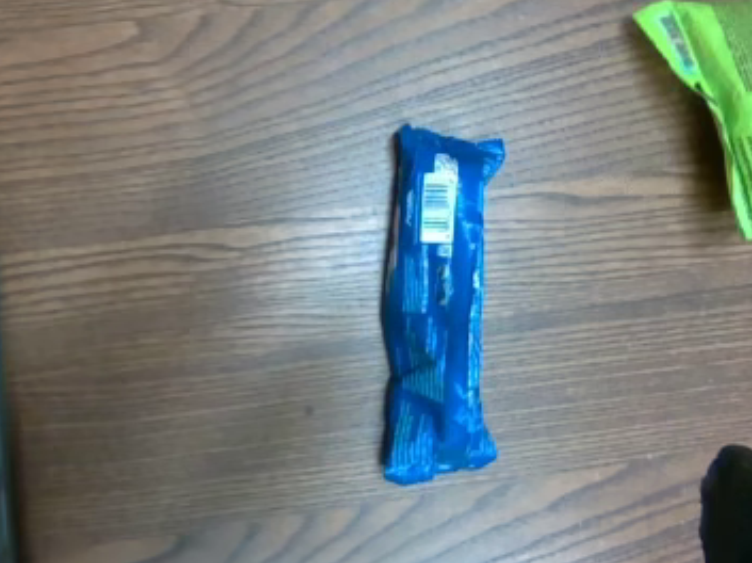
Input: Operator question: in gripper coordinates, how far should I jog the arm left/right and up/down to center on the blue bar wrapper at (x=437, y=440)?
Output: 58 mm right; 185 mm down
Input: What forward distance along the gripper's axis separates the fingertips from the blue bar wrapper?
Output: about 212 mm
